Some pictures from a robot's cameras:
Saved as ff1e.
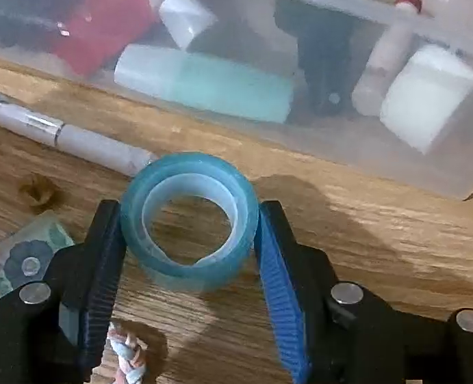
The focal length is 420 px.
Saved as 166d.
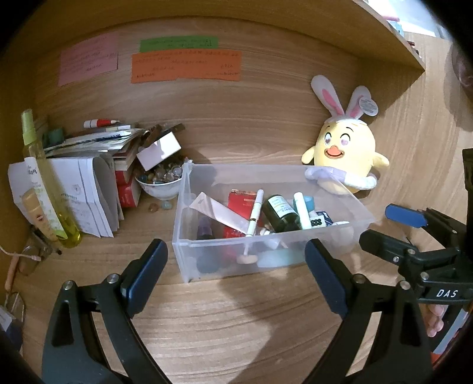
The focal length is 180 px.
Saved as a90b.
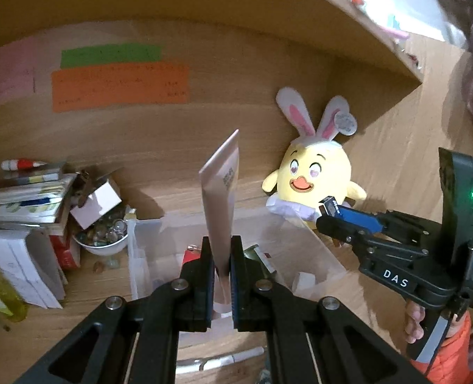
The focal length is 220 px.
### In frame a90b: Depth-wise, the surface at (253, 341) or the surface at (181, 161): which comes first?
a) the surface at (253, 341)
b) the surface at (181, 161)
a)

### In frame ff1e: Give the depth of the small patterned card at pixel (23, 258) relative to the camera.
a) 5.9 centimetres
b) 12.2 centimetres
b)

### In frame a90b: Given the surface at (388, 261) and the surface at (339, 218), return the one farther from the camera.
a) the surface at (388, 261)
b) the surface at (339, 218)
b)

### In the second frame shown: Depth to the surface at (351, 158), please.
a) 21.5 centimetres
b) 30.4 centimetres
b)

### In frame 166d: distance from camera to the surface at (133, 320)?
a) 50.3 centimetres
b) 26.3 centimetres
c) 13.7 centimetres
c)

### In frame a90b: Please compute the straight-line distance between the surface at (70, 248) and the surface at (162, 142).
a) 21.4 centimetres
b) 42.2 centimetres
a)

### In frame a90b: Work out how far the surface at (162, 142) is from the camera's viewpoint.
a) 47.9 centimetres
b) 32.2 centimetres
b)

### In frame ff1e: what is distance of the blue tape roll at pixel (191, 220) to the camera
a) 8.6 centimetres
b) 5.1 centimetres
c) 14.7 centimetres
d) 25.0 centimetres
c)

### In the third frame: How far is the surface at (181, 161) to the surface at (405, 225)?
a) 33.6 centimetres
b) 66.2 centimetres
a)

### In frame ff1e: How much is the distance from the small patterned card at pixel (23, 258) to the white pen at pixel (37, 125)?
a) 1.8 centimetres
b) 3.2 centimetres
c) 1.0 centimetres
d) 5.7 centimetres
d)

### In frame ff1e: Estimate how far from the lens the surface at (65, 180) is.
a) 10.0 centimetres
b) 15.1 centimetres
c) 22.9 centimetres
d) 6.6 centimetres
b)

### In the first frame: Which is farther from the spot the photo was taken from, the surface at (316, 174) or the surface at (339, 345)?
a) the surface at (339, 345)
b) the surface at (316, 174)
b)

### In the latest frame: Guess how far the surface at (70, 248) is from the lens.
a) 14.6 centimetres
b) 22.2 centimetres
b)

